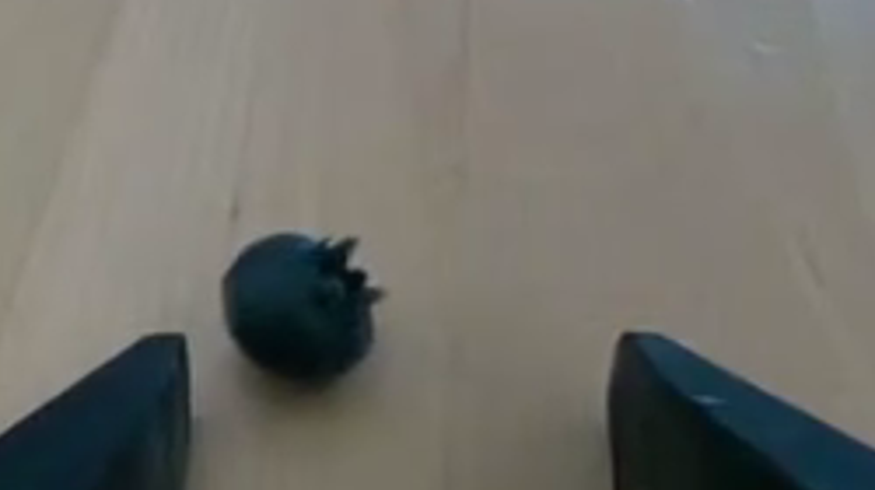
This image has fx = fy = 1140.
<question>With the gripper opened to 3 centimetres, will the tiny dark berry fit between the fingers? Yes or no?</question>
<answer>Yes.</answer>
